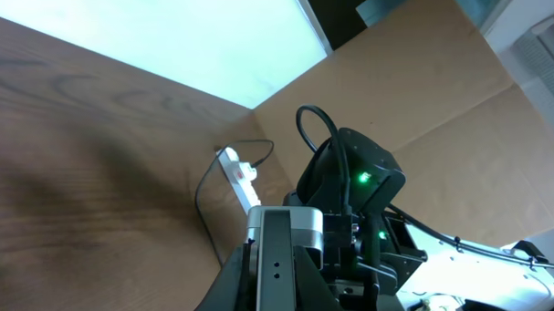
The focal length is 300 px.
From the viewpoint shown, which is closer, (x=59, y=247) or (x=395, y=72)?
(x=59, y=247)

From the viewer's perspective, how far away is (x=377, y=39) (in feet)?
3.359

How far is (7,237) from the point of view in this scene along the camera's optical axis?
0.953 feet

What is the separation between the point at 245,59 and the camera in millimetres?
852

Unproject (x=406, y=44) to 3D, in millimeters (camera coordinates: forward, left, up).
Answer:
(985, -433, 372)

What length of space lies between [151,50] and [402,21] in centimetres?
81.2

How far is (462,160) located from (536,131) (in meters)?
0.204

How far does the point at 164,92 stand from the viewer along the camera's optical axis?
2.277ft

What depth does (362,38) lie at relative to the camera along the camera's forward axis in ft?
3.427

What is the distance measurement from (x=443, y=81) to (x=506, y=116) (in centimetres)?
20.6

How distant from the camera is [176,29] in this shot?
2.007 ft

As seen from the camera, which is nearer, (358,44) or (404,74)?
(404,74)

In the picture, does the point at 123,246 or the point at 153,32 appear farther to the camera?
the point at 153,32

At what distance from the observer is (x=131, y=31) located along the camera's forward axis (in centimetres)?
55.7

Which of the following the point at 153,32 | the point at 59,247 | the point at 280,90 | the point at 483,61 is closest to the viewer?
the point at 59,247

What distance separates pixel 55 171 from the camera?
0.368 meters

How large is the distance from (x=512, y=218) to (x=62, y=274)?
3.506 ft

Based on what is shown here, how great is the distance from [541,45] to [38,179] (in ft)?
12.008

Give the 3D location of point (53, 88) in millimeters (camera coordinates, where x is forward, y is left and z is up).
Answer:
(429, 327, 97)

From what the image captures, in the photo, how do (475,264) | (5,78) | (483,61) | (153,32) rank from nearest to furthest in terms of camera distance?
(475,264) < (5,78) < (153,32) < (483,61)

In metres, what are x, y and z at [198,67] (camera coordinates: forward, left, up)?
(0.765, 0.202, 0.228)

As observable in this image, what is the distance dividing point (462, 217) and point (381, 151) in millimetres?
853

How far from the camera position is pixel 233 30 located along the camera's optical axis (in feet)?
2.314
